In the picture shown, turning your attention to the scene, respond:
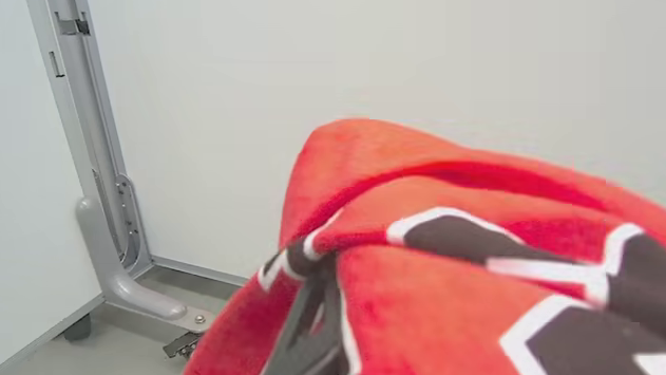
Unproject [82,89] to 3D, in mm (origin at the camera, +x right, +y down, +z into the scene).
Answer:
(-362, -142, 761)

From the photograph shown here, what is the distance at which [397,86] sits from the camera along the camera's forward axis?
2.035ft

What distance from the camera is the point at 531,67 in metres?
0.552

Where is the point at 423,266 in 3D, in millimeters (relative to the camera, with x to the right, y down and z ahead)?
(15, 13, 84)

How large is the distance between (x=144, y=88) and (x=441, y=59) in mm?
443

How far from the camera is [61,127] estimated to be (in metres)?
0.709

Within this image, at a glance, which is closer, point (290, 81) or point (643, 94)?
point (643, 94)

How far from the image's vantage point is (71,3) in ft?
2.425

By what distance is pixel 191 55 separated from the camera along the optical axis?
2.364 feet

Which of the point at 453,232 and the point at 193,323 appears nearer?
the point at 453,232

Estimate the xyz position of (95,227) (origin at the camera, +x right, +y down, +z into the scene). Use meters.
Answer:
(-0.352, 0.060, 0.766)

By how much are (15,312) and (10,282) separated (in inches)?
1.76

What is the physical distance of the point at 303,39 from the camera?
64.6cm

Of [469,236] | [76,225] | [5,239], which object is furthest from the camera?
[76,225]

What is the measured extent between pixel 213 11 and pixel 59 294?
1.492 ft

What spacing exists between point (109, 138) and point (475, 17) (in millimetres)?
581

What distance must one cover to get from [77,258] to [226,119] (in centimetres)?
30.4

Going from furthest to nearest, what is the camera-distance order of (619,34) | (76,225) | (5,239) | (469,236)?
(76,225), (5,239), (619,34), (469,236)

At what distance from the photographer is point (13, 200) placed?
66.1cm

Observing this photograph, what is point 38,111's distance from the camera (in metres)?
0.675

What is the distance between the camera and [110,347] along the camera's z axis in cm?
81.4

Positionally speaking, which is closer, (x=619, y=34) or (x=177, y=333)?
(x=619, y=34)

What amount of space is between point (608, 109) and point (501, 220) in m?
0.513
